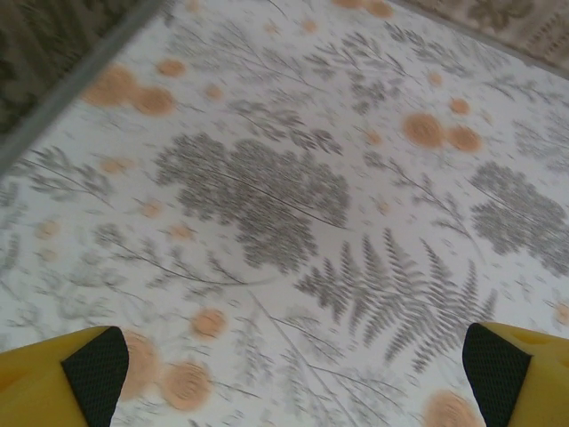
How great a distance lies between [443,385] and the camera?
0.779ft

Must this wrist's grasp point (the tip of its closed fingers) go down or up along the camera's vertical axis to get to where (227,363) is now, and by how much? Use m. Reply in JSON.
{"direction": "down", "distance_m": 0.062}

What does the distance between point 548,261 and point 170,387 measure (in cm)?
30.9

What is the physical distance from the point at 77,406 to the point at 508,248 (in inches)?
12.32

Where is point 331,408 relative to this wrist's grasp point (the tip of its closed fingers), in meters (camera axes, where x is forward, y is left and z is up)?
(0.128, -0.026, -0.091)

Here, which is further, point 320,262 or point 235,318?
point 320,262

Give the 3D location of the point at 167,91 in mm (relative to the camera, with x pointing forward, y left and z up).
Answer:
(297, 104, 106)

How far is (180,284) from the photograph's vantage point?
0.783 feet

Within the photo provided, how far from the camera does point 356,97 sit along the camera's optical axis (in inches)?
12.76

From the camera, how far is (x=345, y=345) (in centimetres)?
23.8

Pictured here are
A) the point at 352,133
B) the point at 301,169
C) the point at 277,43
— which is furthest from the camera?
the point at 277,43

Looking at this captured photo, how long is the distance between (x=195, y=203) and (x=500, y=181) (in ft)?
0.881

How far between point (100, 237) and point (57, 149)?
0.083 meters

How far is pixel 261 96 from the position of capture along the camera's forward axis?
309 mm

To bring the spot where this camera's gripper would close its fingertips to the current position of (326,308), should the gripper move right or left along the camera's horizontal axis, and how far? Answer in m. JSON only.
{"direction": "right", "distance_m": 0.026}

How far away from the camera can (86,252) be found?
238mm

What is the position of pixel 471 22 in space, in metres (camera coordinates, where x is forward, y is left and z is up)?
(0.410, -0.220, 0.229)

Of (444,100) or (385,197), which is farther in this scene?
(444,100)

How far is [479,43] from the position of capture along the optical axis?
382 millimetres

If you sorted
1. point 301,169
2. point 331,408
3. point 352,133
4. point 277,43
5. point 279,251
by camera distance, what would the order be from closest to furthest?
point 331,408
point 279,251
point 301,169
point 352,133
point 277,43

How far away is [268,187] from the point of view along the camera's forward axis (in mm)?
277

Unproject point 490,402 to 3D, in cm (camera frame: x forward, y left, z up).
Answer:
(8.3, -4.9, -4.6)

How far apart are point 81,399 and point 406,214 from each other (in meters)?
0.257

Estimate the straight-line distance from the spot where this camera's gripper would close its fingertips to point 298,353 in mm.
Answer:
151

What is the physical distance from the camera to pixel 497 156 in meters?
0.323

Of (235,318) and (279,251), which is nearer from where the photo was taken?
(235,318)

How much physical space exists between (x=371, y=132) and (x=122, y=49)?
0.775ft
